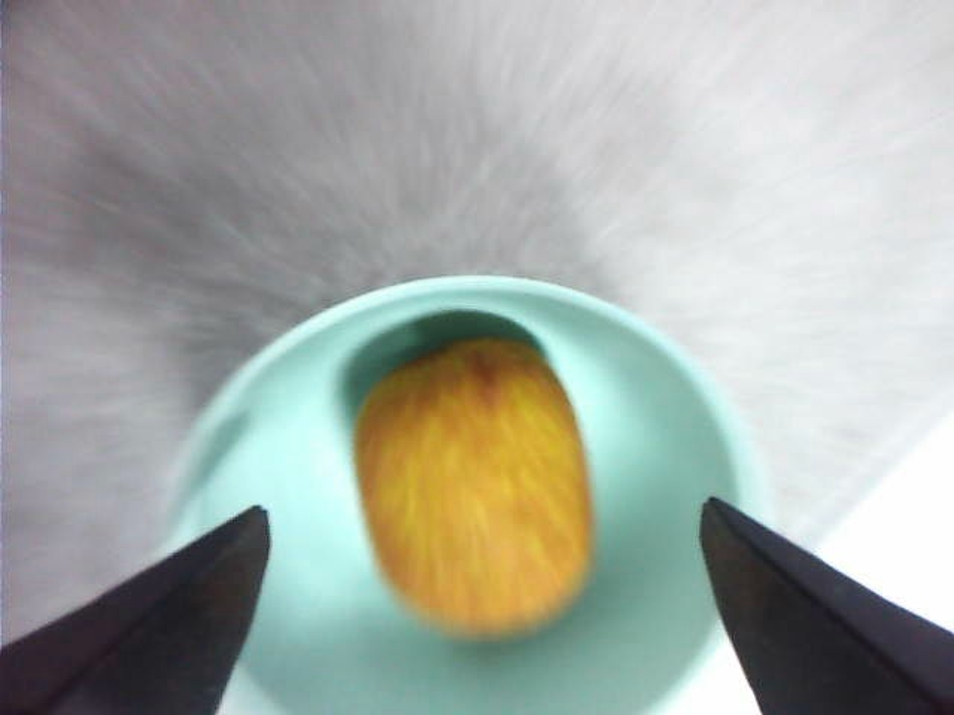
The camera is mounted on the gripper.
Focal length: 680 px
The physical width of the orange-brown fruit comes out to 0.052m.
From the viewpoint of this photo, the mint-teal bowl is 0.196m away.
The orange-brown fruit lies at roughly 0.142m from the camera.
